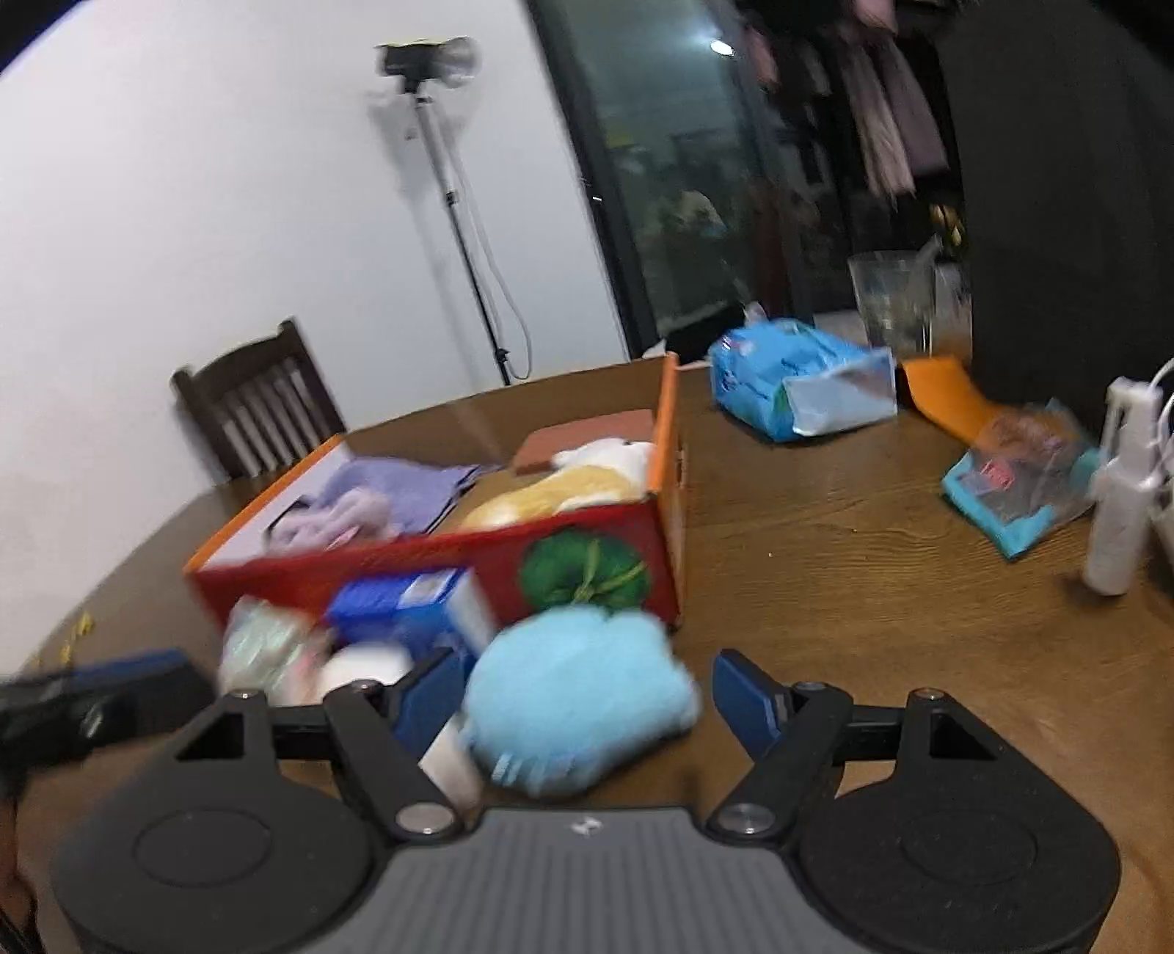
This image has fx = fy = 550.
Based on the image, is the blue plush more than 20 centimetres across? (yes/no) No.
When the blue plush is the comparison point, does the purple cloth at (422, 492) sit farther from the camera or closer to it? Farther.
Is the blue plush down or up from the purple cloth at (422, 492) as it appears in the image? Down.
